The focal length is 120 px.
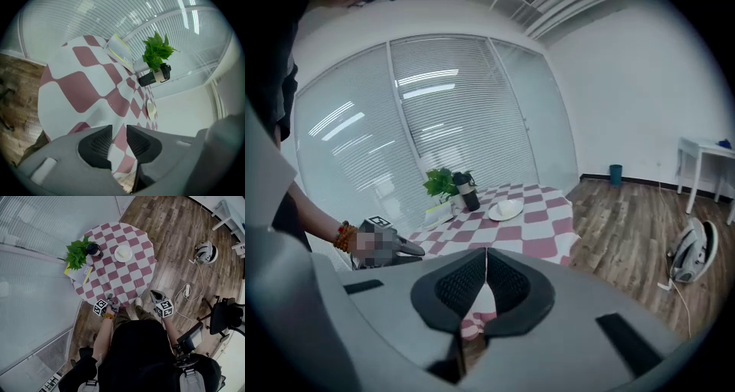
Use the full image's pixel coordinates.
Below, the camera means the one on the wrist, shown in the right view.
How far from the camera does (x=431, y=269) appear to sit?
0.200ft

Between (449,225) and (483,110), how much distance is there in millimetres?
990

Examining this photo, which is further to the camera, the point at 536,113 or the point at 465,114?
the point at 536,113

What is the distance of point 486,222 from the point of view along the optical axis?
0.465 meters

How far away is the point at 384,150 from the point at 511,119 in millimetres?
1155

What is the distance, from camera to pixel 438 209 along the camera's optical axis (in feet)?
2.423

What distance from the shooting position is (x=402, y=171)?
0.727 m

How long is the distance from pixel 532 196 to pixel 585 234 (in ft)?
3.071

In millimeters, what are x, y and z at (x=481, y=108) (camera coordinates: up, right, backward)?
(767, -63, -905)

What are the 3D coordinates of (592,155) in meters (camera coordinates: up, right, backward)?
(0.665, 1.791, -1.547)

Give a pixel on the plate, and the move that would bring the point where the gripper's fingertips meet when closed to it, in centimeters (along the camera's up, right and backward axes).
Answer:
(516,209), offset (-1.3, 12.1, -36.5)

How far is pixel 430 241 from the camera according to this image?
0.453 m

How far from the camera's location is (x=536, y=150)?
1246 mm

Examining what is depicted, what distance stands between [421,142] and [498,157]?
657 mm

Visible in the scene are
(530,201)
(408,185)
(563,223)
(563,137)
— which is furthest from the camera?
(563,137)

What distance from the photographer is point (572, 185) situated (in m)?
1.745

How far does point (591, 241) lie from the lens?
2.685ft

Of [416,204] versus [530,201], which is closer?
[530,201]
